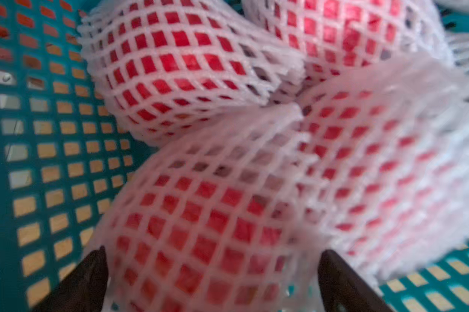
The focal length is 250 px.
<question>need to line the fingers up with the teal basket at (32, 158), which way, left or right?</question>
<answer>left</answer>
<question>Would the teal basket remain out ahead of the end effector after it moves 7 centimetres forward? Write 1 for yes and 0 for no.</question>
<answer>0</answer>
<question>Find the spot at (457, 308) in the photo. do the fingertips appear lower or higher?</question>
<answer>higher</answer>
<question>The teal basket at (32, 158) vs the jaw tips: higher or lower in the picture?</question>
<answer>higher</answer>
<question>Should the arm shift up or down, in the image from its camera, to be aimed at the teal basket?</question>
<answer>up</answer>
